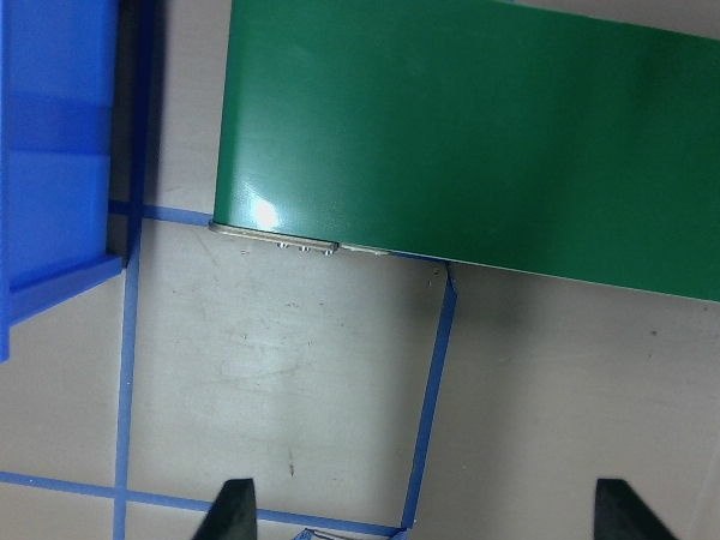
Prompt: left/right + up/down from the tool axis to the blue plastic bin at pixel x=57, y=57
Report lengths in cm.
Response: left: 19.9 centimetres, then up: 17.2 centimetres

Prompt: if the hand moves 8 centimetres straight ahead, does it still fall short of the blue plastic bin
Response: yes

